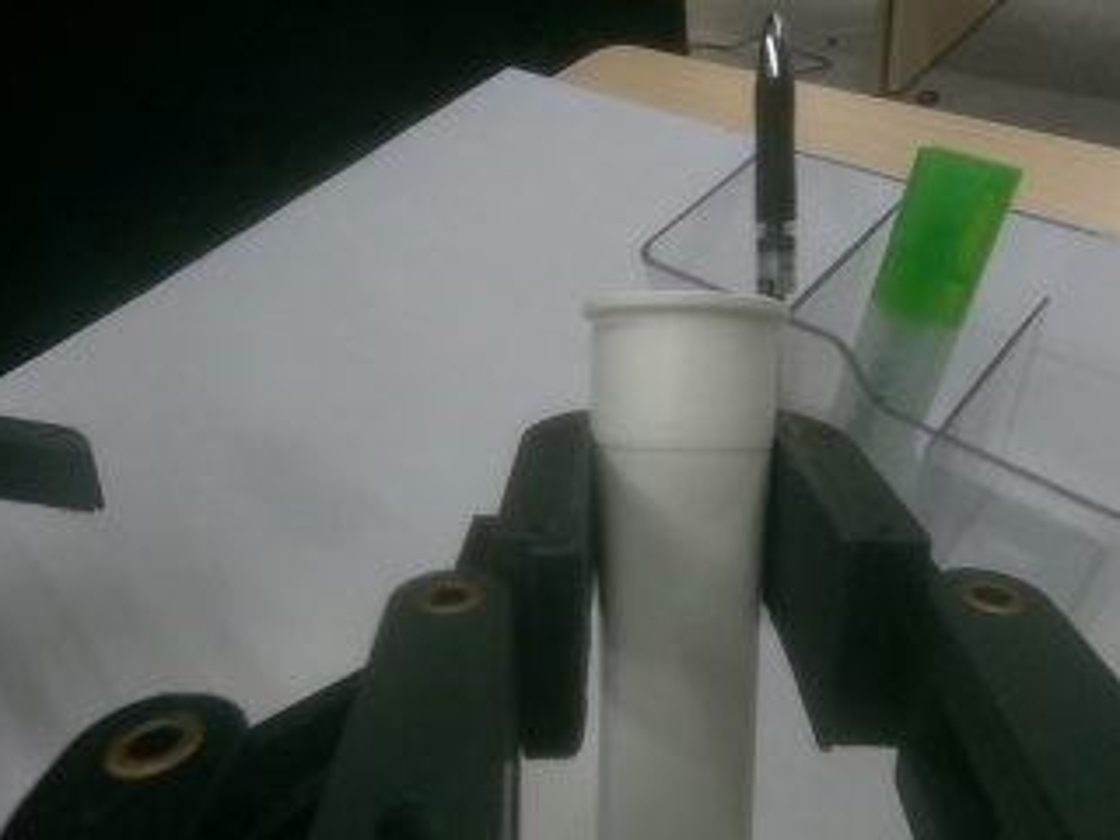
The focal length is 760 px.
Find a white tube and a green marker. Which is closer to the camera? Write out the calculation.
White tube: pixel (680, 341), depth ≈ 7.6 cm
Green marker: pixel (960, 187), depth ≈ 17.8 cm
Comparison: 7.6 < 17.8
Closer: white tube
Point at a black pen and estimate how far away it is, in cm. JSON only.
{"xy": [775, 71], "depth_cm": 20.3}
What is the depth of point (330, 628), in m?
0.259
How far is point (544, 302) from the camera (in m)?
0.355
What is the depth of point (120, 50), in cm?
62.0
